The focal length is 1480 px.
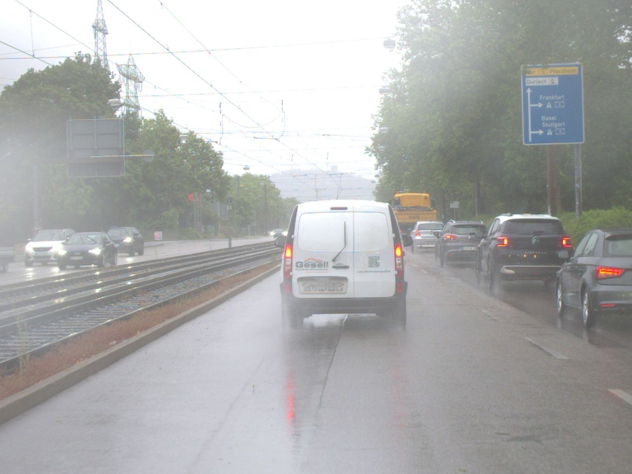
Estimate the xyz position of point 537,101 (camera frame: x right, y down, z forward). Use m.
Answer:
(9.48, -5.78, 62.94)

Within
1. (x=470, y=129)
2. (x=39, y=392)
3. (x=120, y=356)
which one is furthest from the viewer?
(x=470, y=129)

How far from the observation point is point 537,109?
6296 cm

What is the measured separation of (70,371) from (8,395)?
2.21 meters

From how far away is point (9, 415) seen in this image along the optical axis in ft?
36.5

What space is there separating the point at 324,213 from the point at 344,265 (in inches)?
28.7

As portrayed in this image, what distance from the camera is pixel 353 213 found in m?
19.4

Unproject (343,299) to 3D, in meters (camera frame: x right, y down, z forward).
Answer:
(0.36, 0.81, 19.39)

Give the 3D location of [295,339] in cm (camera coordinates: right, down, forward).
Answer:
(-26, 130, 1887)

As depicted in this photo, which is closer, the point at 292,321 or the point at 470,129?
the point at 292,321

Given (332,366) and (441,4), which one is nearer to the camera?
(332,366)

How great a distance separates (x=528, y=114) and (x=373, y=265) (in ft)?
147

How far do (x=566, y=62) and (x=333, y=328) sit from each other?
45.5 m

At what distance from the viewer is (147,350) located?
17.1 meters

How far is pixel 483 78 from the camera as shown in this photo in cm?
7448

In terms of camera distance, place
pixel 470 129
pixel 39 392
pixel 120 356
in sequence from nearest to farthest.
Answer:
pixel 39 392 < pixel 120 356 < pixel 470 129

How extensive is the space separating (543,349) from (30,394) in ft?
21.9

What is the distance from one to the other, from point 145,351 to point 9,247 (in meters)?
39.8

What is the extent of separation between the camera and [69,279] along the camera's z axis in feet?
145

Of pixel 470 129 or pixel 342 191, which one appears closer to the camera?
pixel 342 191

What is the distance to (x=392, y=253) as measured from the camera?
19394 millimetres

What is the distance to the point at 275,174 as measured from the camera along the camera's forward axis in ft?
64.3

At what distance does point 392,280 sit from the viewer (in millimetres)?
19338
